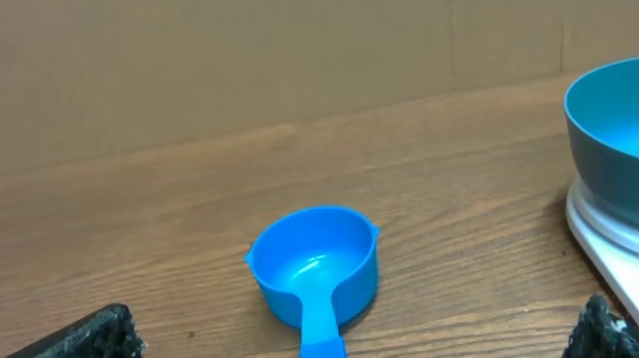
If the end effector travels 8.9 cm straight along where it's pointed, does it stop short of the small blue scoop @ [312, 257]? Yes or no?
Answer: yes
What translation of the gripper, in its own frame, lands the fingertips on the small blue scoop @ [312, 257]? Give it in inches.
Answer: 1.5 in to the left, 5.8 in down, 8.6 in forward
